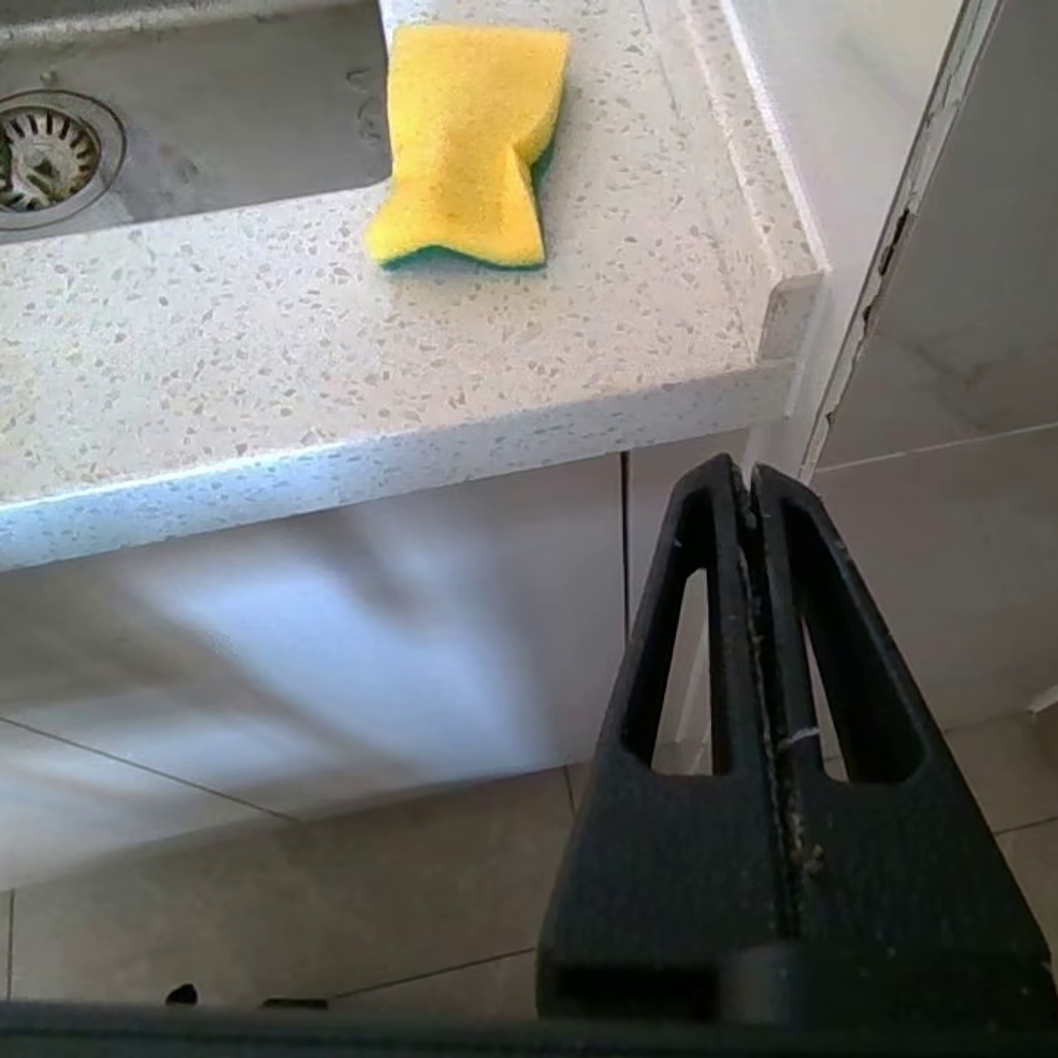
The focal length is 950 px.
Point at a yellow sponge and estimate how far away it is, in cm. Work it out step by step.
Pixel: (478, 75)
Opposite edges: (392, 138), (542, 155)
Size in pixels = sqrt((542 - 392)**2 + (155 - 138)**2) = 151 px
Actual size ~ 5.3 cm
Depth = focal length * actual size / size in pixels = 950 * 5.3 / 151 = 33.3 cm
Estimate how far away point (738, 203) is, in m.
0.30
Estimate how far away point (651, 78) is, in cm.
36.0
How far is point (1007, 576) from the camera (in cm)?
59.3
